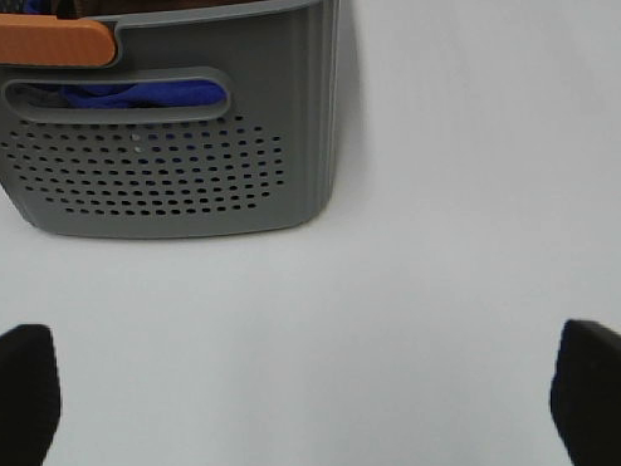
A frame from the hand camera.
the depth at the spot at (97, 170)? Answer: 38.9cm
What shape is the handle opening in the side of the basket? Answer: A long, rounded slot
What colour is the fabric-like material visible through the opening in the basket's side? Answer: Blue
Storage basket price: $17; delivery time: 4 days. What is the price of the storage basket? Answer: The storage basket costs $17.
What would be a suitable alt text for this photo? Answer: A plastic basket holding some items sits on a plain white surface, with dark gripper tips at the lower edges of the view.
Give the 3D distance separating the orange handle at (8, 38) and the spot at (120, 79). Answer: 5.4cm
